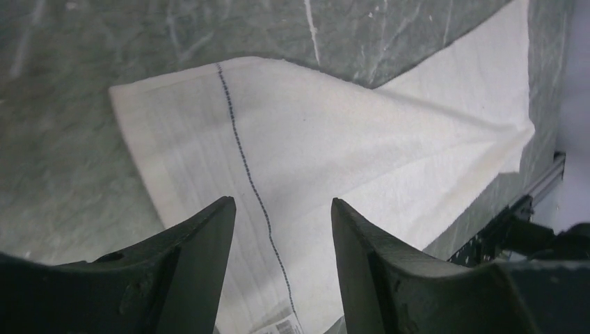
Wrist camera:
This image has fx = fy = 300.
pixel (x=133, y=105) distance to camera (cm) ... 18.1
pixel (x=325, y=65) distance to camera (cm) ... 25.7
pixel (x=435, y=99) distance to camera (cm) ... 35.0
pixel (x=401, y=42) distance to camera (cm) ... 30.4
pixel (x=175, y=154) distance to camera (cm) ... 20.2
